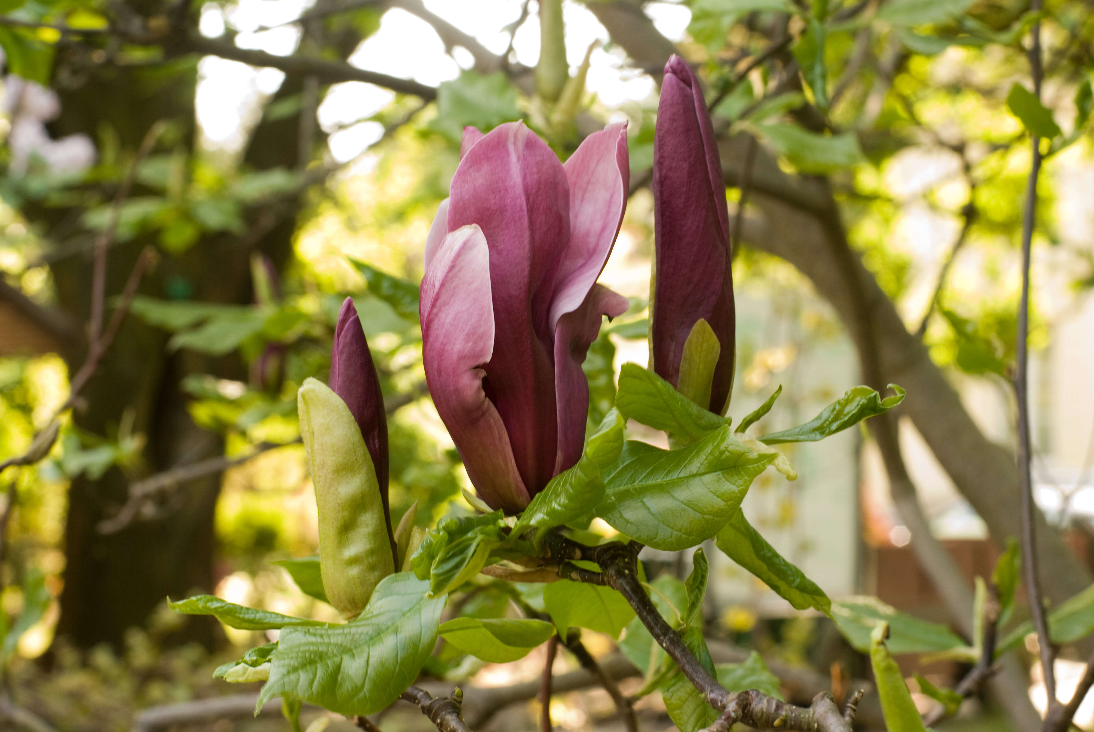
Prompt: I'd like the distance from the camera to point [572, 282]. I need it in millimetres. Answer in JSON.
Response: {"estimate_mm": 257}

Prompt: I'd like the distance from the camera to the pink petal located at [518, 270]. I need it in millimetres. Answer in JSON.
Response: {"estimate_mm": 252}

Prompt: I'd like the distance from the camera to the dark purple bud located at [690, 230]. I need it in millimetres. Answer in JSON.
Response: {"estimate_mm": 264}

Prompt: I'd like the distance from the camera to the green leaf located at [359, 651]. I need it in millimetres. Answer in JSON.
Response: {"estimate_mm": 236}

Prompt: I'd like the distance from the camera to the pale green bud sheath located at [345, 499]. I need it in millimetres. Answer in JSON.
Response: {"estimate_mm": 263}

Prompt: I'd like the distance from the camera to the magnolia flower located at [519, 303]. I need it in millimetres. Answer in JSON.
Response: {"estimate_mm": 254}

